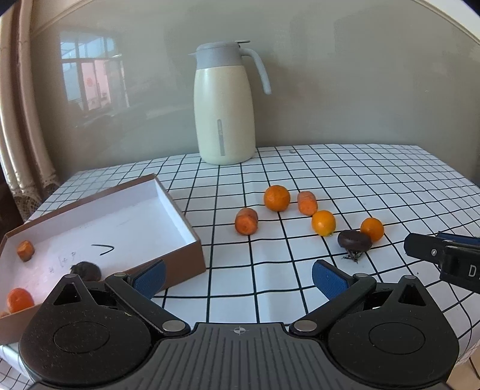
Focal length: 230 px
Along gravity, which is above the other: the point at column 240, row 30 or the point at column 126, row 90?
the point at column 240, row 30

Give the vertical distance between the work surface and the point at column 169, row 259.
3.9 centimetres

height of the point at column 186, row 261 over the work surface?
2.7 centimetres

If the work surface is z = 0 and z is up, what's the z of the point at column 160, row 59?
26.1 centimetres

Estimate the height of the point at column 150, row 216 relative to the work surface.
0.0 centimetres

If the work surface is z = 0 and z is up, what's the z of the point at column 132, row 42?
33.2 centimetres

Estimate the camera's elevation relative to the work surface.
19.0 centimetres

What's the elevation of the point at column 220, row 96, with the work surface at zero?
14.8 centimetres

